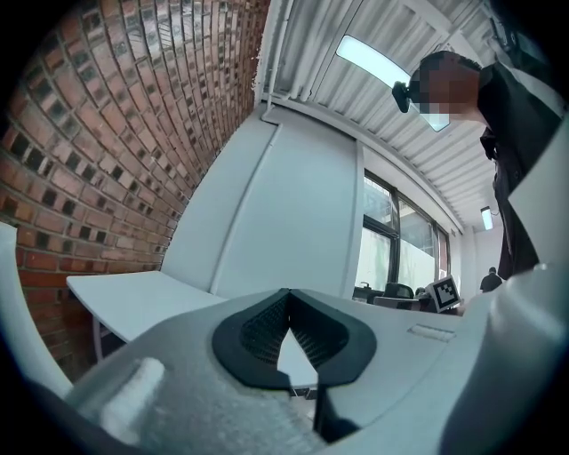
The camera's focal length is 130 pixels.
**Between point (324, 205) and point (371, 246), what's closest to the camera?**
point (324, 205)

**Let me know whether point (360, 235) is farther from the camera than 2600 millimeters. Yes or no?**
no

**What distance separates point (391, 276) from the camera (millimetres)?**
1418 millimeters

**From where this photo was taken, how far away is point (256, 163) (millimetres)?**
1047 millimeters

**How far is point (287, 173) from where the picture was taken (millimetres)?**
1085 millimeters

